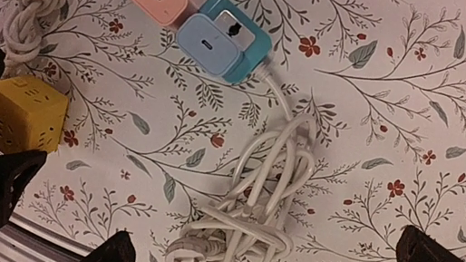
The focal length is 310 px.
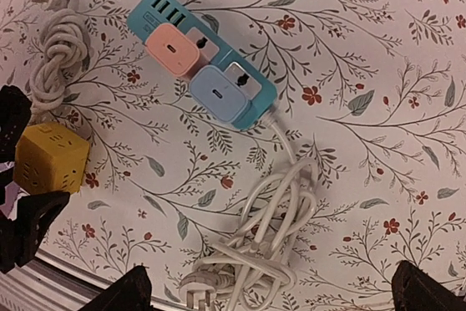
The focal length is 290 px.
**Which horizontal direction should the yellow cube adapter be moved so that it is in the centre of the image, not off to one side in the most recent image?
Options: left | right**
right

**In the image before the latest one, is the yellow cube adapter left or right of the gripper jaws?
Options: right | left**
left

